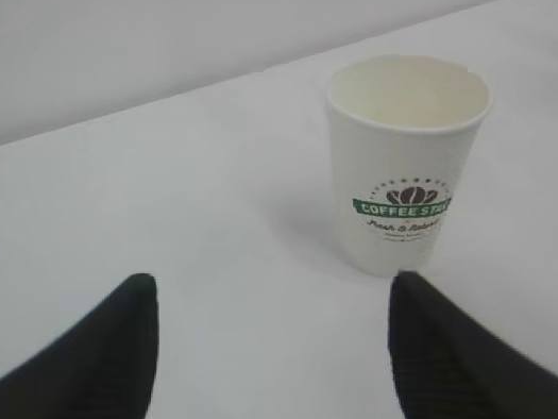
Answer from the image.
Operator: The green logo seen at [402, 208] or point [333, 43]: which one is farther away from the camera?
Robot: point [333, 43]
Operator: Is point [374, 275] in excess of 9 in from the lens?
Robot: yes
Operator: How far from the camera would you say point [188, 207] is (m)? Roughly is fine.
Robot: 0.38 m
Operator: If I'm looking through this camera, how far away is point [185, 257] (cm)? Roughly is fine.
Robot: 34 cm
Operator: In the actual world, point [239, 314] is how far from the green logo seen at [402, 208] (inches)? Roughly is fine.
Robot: 4 in
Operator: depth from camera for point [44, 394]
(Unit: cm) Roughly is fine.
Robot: 7 cm
